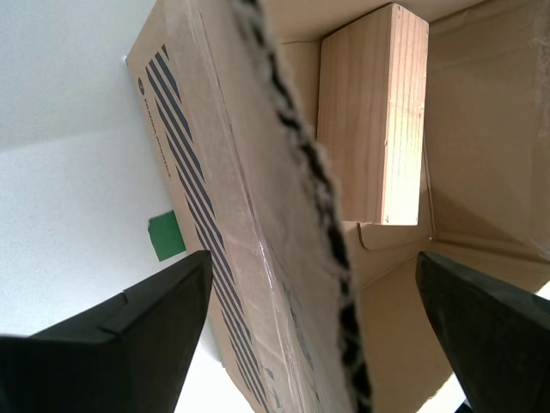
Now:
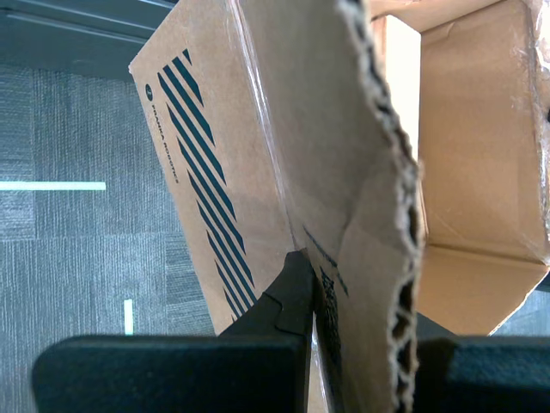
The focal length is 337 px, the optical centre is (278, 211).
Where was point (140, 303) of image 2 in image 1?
hidden
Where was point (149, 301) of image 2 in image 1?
hidden
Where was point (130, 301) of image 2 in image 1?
hidden
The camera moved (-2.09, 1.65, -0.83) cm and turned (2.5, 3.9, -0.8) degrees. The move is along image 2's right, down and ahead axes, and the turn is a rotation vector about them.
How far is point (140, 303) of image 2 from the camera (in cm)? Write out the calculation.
Match in image 1: hidden, so can't triangulate
Depth by eye ≈ 31.1 cm
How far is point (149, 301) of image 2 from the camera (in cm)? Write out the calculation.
Match in image 1: hidden, so can't triangulate
Depth by eye ≈ 31.4 cm
